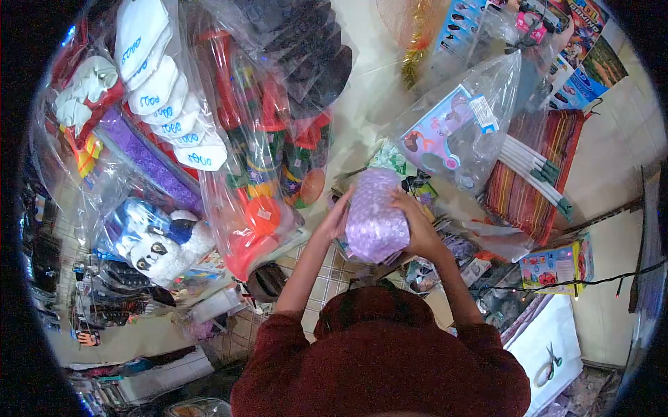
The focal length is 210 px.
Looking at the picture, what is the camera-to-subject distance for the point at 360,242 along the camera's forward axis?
1.265 feet

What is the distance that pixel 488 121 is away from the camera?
11.08 inches

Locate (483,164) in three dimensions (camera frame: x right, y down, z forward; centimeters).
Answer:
(27.0, -8.4, 36.0)

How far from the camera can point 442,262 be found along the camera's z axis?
370mm

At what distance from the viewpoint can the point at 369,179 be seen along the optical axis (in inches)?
19.92

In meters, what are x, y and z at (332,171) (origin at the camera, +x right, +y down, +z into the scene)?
(-0.060, -0.135, 0.807)

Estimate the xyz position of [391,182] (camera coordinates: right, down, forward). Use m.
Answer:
(0.100, -0.057, 0.488)

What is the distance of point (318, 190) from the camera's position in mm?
451

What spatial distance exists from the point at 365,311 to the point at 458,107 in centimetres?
50.8

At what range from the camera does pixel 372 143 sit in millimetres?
772

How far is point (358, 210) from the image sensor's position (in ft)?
1.340

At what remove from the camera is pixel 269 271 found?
1279 mm

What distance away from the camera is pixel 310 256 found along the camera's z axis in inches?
17.31

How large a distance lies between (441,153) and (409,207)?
14.3 cm

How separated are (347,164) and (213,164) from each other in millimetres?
633
